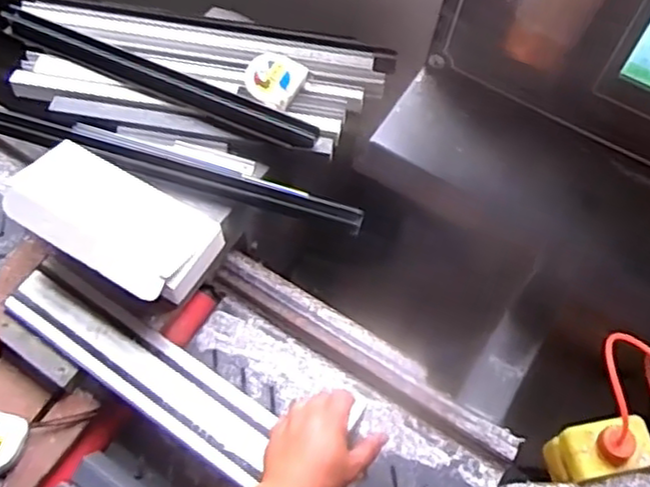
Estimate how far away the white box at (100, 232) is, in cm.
77.2
